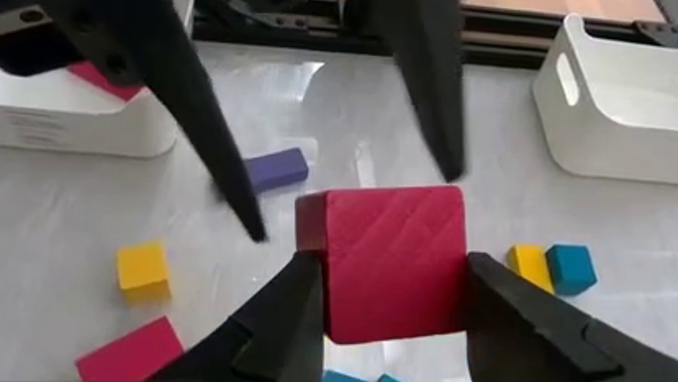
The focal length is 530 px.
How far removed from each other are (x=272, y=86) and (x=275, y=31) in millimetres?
59

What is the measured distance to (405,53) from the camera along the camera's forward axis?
15.5 centimetres

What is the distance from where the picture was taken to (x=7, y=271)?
14.14 inches

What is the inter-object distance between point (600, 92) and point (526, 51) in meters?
0.093

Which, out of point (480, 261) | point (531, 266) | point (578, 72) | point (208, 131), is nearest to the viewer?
point (480, 261)

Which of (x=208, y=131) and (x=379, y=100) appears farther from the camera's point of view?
(x=379, y=100)

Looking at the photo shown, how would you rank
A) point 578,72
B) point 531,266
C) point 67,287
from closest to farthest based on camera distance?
1. point 67,287
2. point 531,266
3. point 578,72

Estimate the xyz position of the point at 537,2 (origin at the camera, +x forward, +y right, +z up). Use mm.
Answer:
(657, 245, 233)

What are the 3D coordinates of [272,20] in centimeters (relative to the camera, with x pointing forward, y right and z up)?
(51.4, -6.4, 16.5)

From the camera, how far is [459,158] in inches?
5.43

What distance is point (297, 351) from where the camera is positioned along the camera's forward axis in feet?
0.240

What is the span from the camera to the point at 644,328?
0.429 meters

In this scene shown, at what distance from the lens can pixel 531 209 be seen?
474mm

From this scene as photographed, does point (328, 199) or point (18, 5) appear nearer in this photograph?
point (328, 199)

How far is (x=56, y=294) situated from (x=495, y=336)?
1.153 feet

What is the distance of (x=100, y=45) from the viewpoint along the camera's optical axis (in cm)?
14.8

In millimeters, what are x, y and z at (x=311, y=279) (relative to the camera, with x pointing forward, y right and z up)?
(92, -5, -15)

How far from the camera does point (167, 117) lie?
0.396 m

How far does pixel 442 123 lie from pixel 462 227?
0.128 ft

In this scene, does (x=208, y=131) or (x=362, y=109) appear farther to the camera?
(x=362, y=109)

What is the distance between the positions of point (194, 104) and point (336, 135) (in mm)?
350

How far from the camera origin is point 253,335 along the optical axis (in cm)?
7.1

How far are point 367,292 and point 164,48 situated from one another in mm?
79
